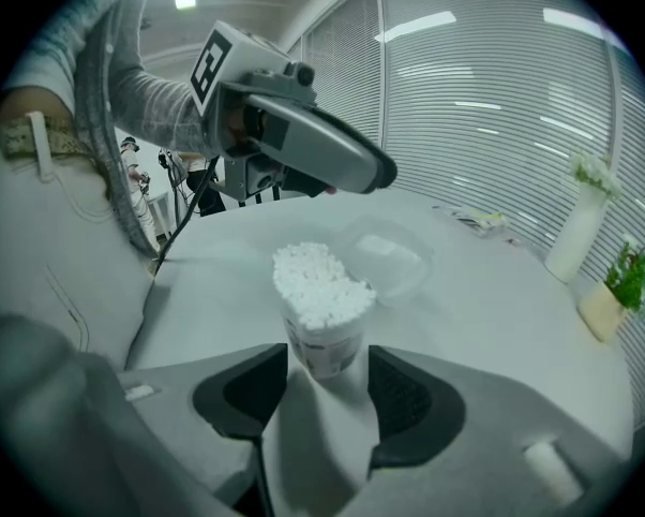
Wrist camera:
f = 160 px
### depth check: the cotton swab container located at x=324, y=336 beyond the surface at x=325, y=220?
No.

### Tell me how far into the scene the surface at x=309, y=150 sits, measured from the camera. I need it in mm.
Approx. 91 mm.

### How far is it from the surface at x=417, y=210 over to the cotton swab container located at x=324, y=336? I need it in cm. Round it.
Approx. 53 cm.

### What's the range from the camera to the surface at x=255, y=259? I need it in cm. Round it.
Approx. 24 cm.

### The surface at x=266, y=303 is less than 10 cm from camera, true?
No.

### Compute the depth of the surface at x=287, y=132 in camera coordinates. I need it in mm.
Approx. 87 mm.

